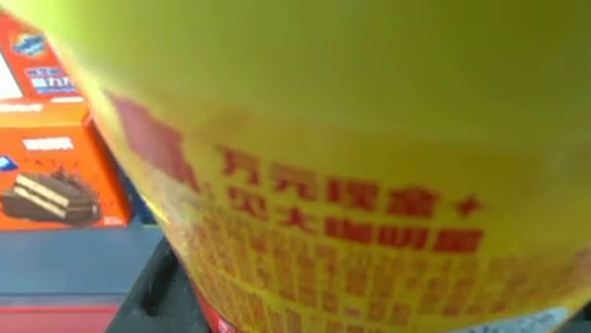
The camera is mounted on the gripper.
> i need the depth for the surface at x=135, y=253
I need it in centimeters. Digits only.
38.1
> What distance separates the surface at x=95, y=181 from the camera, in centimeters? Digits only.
37.5
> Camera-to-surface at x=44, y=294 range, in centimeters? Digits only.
36.3
